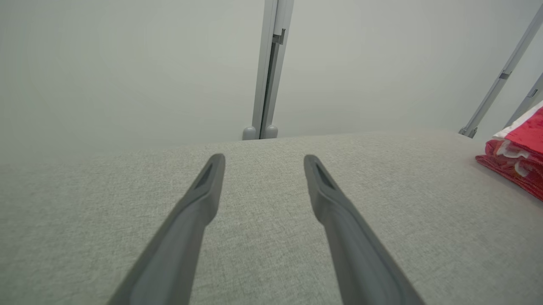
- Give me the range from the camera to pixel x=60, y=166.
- 0.219 m or so.
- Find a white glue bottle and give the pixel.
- I can't tell, because I don't see any white glue bottle.
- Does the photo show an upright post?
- Yes
